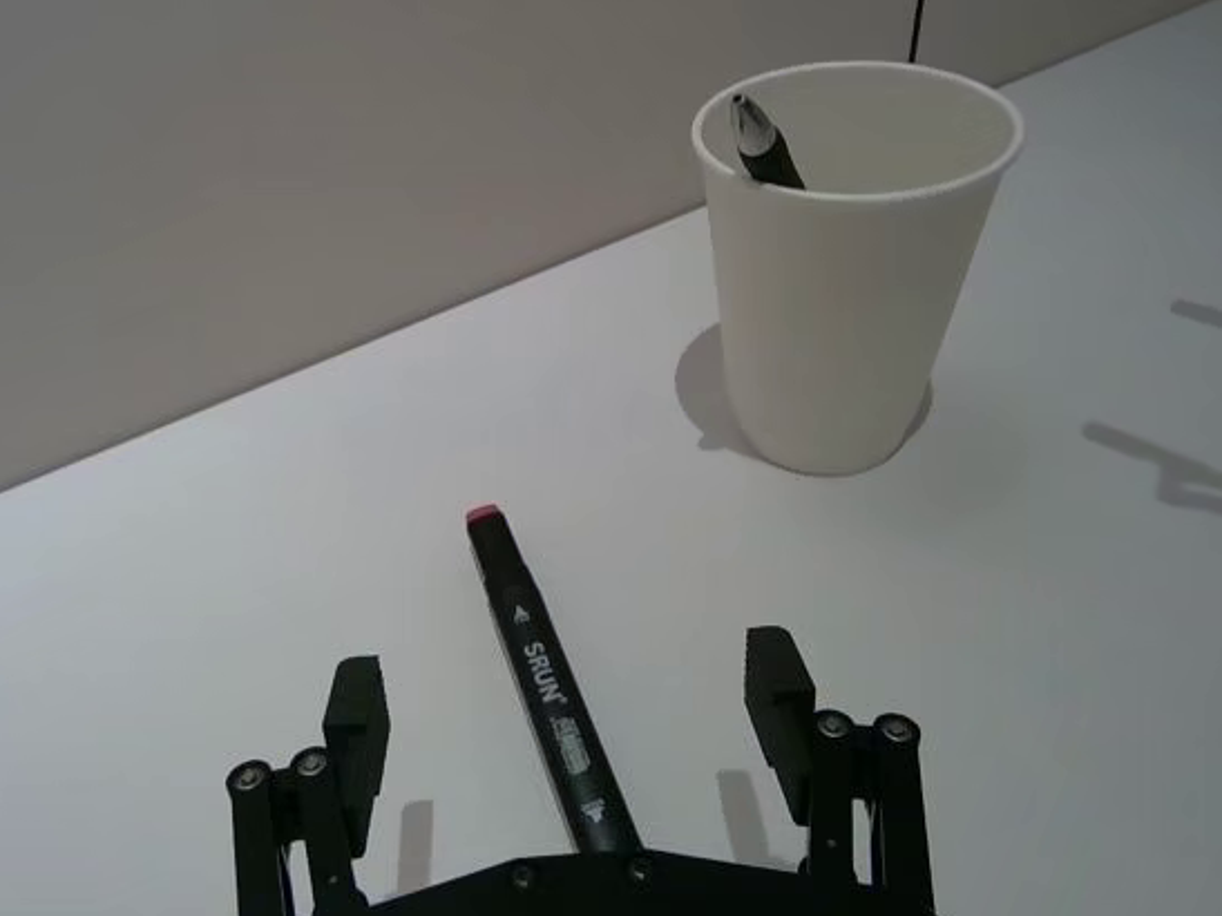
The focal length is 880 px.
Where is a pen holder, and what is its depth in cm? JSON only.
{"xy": [836, 271], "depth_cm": 23.0}
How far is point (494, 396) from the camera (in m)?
0.335
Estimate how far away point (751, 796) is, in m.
0.218
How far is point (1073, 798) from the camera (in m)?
0.208
